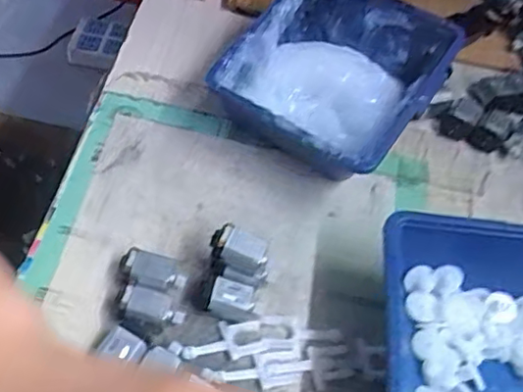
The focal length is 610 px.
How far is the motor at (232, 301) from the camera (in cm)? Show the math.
Edge pixels: (203, 293), (256, 293)
Real span ≈ 2.6 cm
Span in the image = 256 - 203 = 53 px
Depth = focal length * real span / span in the image = 610 * 2.6 / 53 = 29.9 cm
